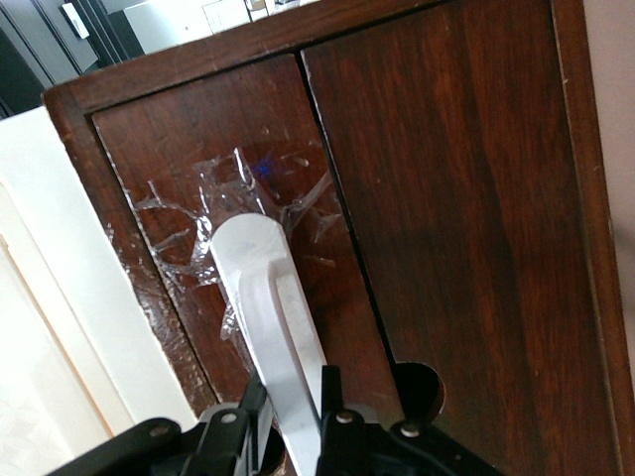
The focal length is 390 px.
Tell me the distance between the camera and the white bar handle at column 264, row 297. 138 mm.
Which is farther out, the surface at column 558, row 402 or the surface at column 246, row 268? Looks like the surface at column 558, row 402.
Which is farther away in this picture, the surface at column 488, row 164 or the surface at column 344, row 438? It would be the surface at column 488, row 164.
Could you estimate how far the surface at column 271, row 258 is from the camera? It's roughly 157 mm from the lens.
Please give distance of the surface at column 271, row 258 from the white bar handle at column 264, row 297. approx 23 mm
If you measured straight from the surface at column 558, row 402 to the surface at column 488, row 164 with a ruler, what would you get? Around 142 mm.
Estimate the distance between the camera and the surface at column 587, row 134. Its depth is about 175 mm.
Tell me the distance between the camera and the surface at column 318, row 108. It's roughly 156 mm from the lens.
